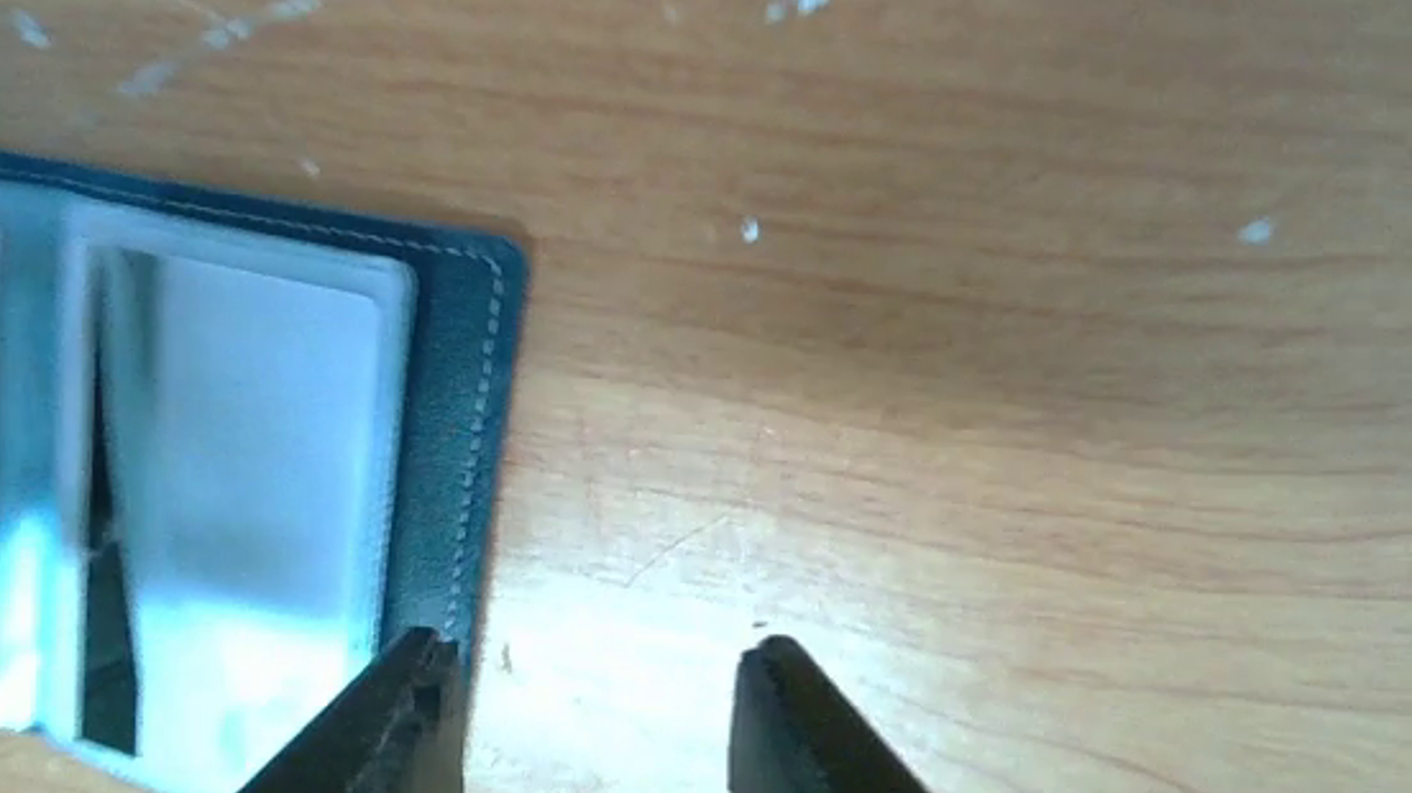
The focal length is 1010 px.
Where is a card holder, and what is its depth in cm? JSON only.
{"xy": [231, 489], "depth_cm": 15.1}
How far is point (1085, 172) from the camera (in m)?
0.130
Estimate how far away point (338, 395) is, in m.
0.145
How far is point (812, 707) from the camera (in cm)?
7.4
